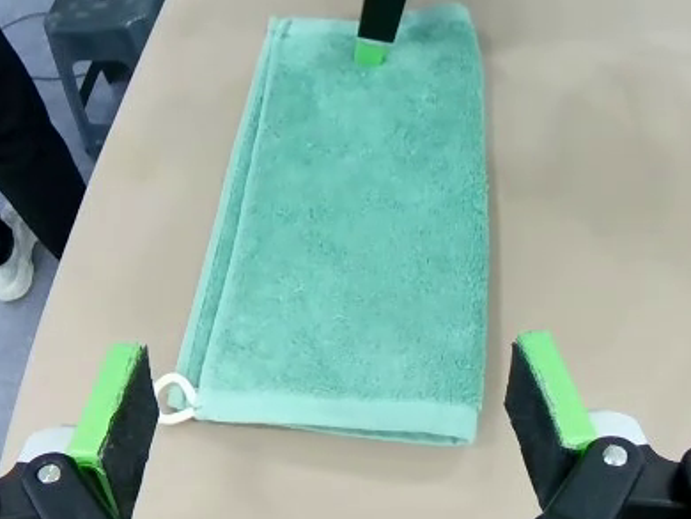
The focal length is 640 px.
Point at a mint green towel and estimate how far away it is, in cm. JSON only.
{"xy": [339, 317], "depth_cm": 38.5}
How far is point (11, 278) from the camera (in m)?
1.36
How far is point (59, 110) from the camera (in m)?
1.77
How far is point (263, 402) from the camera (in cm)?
35.7
